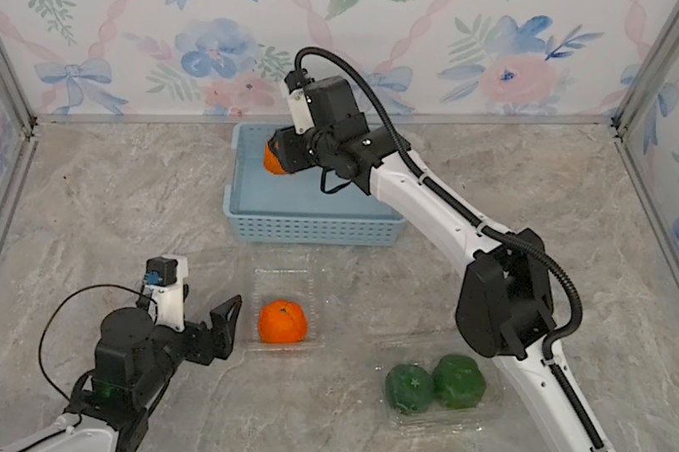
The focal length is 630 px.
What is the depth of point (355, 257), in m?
1.037
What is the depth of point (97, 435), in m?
0.627
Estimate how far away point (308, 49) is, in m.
0.829
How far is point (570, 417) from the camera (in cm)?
67.1
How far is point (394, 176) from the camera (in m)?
0.756
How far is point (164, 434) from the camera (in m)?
0.857
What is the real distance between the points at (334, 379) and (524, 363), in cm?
31.2
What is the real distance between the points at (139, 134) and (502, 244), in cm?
76.9
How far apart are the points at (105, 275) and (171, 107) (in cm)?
38.6
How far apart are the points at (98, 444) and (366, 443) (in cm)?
38.2
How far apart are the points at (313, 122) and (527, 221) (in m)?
0.467
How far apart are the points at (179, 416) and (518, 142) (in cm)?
79.3
